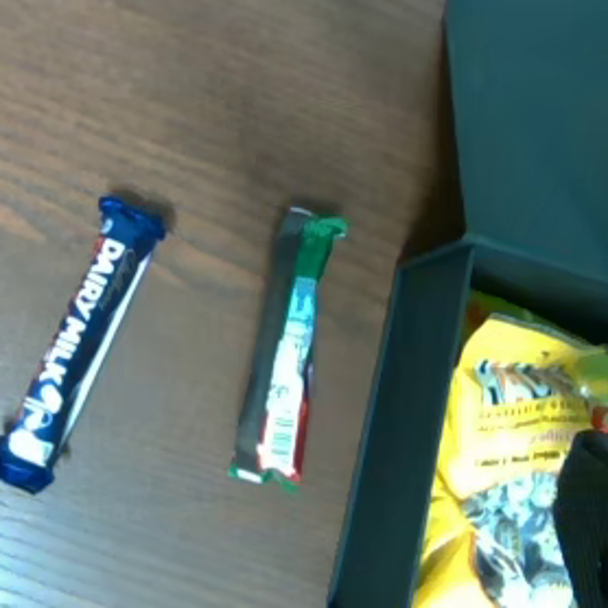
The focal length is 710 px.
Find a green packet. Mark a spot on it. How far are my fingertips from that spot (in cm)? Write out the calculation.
Where the fingertips would meet: pixel (219, 466), depth ≈ 9.5 cm
Green packet: pixel (272, 431), depth ≈ 34.2 cm
Ahead = object depth - fingertip depth = 34.2 - 9.5 = 24.7 cm
Right of the fingertips ≈ 2.3 cm
Down from the fingertips ≈ 7.1 cm
Distance = √(ahead² + right² + down²) = √(24.7² + 2.3² + 7.1²) = 25.8 cm
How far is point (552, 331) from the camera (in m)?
0.33
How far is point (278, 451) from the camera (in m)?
0.34
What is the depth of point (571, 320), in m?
0.38
